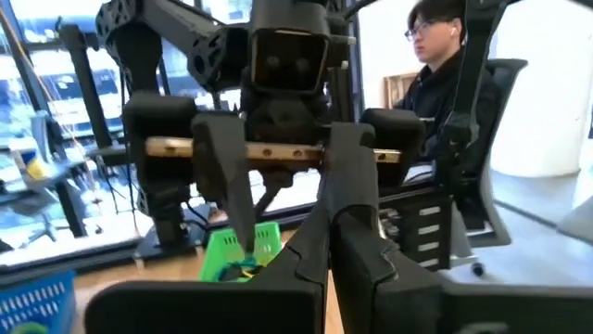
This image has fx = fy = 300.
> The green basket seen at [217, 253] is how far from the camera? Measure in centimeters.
The range from the camera to the green basket seen at [217, 253] is 48.1 centimeters.
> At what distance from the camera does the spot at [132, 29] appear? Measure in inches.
The spot at [132, 29] lies at roughly 16.8 inches from the camera.
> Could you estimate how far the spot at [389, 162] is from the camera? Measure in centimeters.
Looking through the camera, the spot at [389, 162] is about 21.5 centimeters away.
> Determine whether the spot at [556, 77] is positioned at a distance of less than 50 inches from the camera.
no
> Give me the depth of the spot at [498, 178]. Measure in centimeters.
From the lens, the spot at [498, 178] is about 277.0 centimeters away.
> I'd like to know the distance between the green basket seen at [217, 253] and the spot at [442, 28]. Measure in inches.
Straight-line distance, the green basket seen at [217, 253] to the spot at [442, 28]: 37.0 inches.
